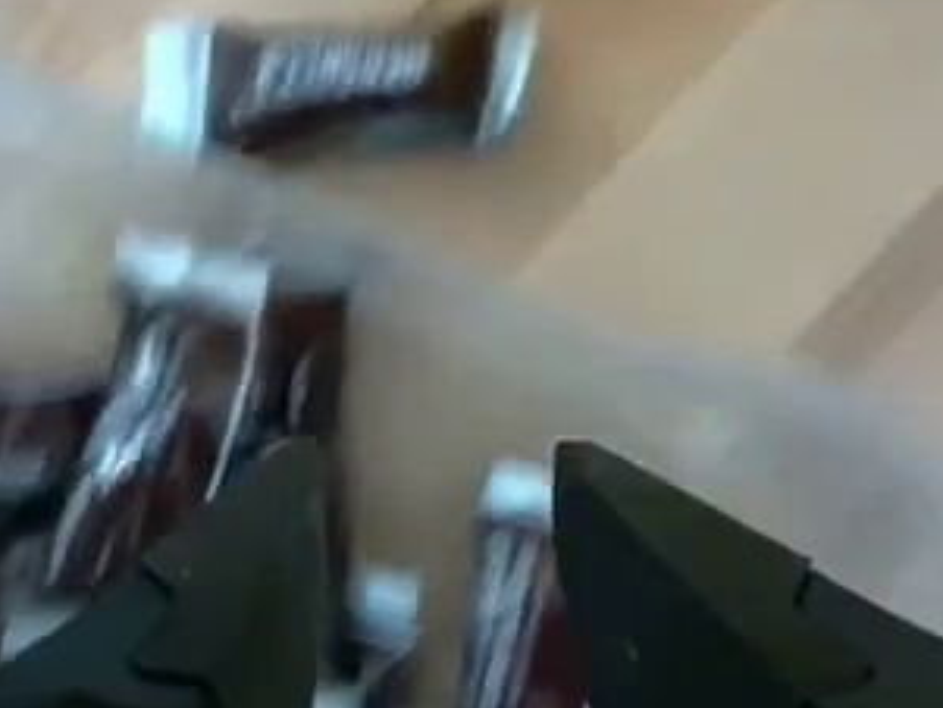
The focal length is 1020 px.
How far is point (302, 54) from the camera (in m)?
0.20
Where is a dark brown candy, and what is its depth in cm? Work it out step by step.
Location: (261, 92)
Edges: (147, 93), (528, 74)
Span in pixels = sqrt((528 - 147)^2 + (93 - 74)^2) = 381 px
Actual span: about 7.7 cm
Distance from the camera = focal length * actual span / span in pixels = 1020 * 7.7 / 381 = 20.6 cm
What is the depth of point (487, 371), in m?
0.19
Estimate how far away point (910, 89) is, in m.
0.18
